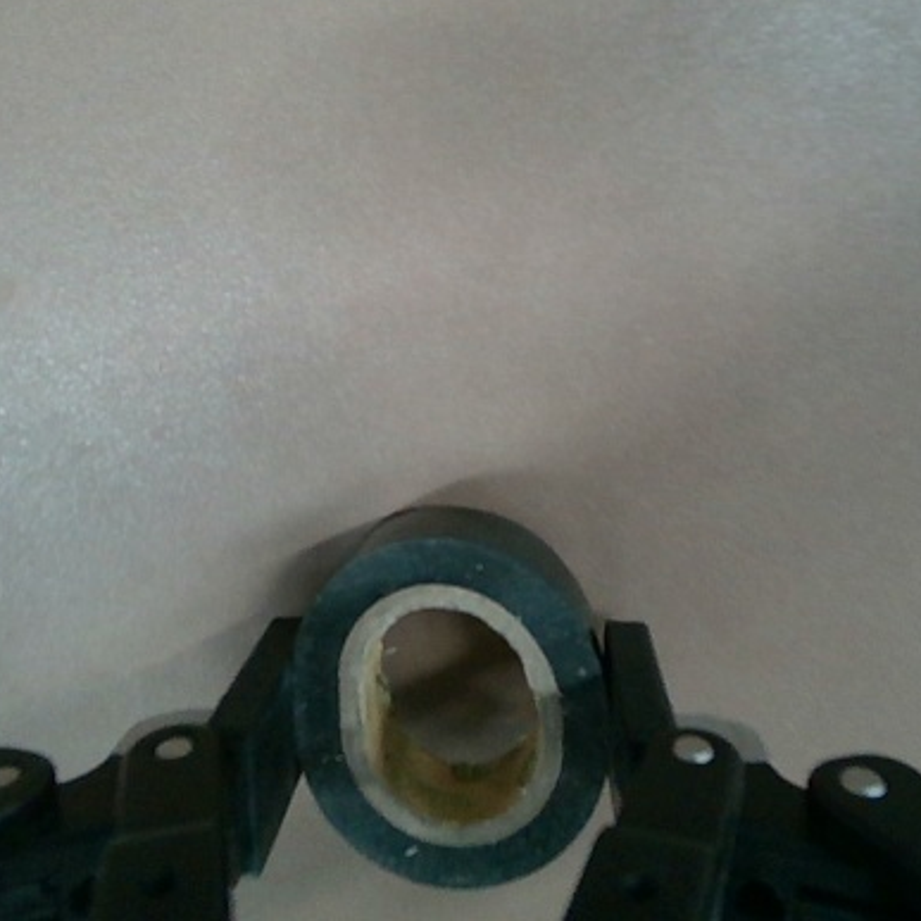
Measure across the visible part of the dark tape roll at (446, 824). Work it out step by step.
Real size ≈ 4.5 cm
Edge pixels: (297, 706), (603, 687)
Size in pixels = sqrt((603 - 297)^2 + (706 - 687)^2) = 307 px
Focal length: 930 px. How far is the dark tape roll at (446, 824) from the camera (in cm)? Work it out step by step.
Distance = focal length * real size / size in pixels = 930 * 4.5 / 307 = 13.6 cm
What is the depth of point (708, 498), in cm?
16.0
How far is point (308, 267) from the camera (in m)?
0.151
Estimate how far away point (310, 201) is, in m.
0.149
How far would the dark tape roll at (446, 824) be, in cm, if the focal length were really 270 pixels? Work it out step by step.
Distance = focal length * real size / size in pixels = 270 * 4.5 / 307 = 4.0 cm
